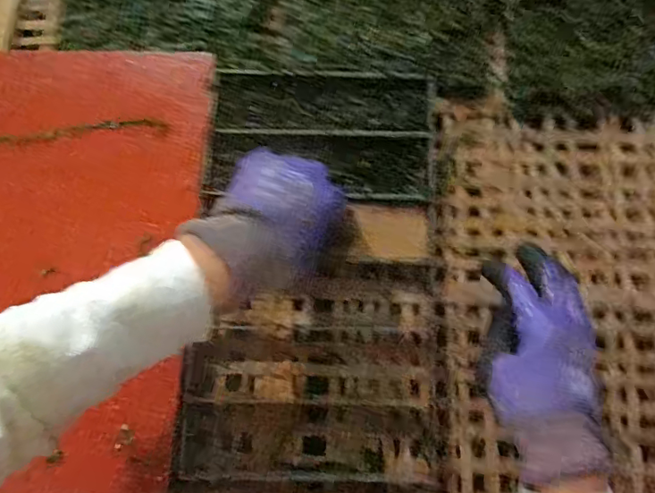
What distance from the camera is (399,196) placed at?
1.464 feet

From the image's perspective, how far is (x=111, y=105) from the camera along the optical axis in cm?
46.2

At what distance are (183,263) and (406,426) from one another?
24.3 centimetres

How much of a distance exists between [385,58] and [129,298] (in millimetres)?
339

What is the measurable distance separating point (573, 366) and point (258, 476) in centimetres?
25.5

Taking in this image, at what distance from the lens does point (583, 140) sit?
489mm

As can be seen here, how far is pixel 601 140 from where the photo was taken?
0.487 meters

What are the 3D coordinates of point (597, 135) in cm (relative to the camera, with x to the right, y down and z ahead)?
(26.1, -10.7, 48.8)

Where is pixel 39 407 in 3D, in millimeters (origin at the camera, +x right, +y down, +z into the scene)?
(-143, 80, 249)

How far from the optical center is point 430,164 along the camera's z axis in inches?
17.79

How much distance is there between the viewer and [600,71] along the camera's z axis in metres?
0.498

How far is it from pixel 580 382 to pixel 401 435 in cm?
15.7

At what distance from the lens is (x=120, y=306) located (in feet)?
0.899

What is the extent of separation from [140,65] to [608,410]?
0.526 metres

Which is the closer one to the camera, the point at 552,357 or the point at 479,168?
the point at 552,357

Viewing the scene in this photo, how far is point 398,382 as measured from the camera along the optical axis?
0.435 metres

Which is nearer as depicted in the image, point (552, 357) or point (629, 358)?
point (552, 357)

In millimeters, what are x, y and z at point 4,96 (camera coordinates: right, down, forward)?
(-299, -139, 467)

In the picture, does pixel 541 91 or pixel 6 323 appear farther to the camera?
pixel 541 91

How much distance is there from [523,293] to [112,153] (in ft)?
1.184

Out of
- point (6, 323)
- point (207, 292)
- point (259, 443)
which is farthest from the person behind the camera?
point (259, 443)

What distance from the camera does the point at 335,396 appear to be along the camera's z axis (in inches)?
16.96

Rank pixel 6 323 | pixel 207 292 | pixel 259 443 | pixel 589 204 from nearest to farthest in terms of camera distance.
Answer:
1. pixel 6 323
2. pixel 207 292
3. pixel 259 443
4. pixel 589 204
